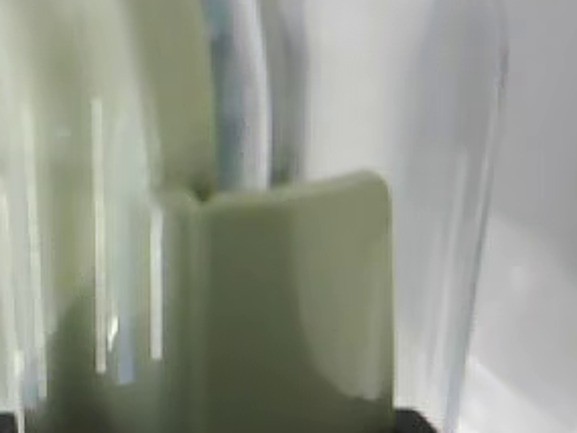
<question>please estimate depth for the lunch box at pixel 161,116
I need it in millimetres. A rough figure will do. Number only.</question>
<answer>87</answer>
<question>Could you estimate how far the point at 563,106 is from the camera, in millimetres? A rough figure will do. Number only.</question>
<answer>160</answer>
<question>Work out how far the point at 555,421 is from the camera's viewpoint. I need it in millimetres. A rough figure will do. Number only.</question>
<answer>169</answer>
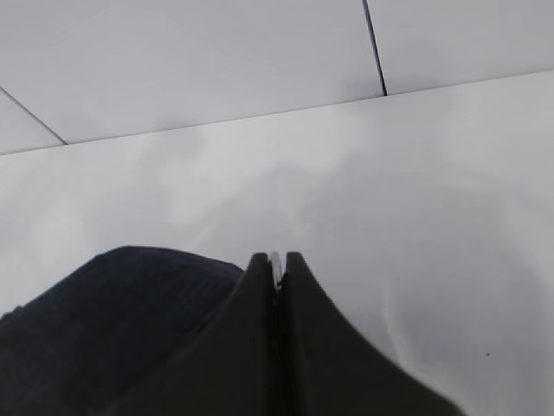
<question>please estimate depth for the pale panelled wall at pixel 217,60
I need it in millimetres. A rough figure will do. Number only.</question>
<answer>426</answer>
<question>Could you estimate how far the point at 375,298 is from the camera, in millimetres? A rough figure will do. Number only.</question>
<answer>323</answer>
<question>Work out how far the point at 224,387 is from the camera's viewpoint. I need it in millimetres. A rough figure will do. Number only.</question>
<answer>62</answer>
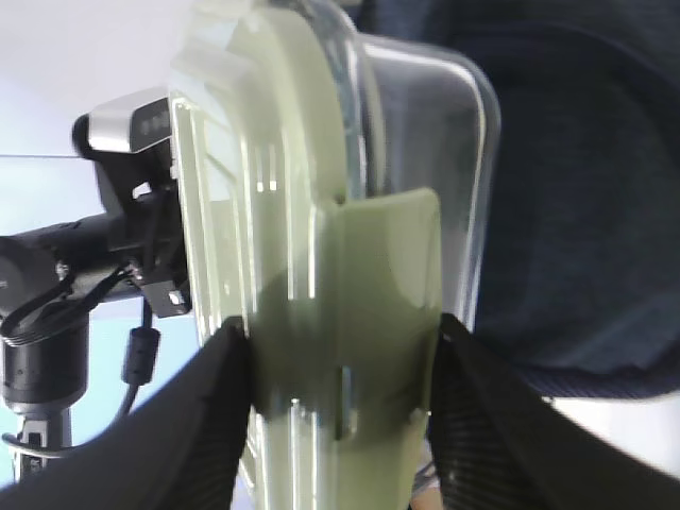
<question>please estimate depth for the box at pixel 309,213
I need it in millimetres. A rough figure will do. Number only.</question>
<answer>88</answer>
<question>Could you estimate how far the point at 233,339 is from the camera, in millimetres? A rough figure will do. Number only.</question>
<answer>101</answer>
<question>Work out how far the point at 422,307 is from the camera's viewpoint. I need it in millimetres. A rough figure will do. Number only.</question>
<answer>99</answer>
